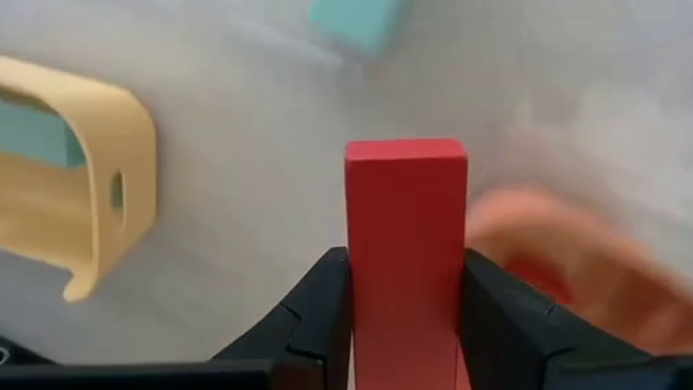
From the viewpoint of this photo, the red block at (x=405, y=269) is 9.8 cm away.
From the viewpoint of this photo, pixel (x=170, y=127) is 26.0 cm away.
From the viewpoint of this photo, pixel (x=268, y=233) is 27.0 cm away.
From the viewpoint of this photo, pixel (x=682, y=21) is 17.0 cm away.
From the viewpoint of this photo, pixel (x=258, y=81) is 23.4 cm away.
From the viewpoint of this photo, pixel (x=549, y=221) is 20.0 cm away.
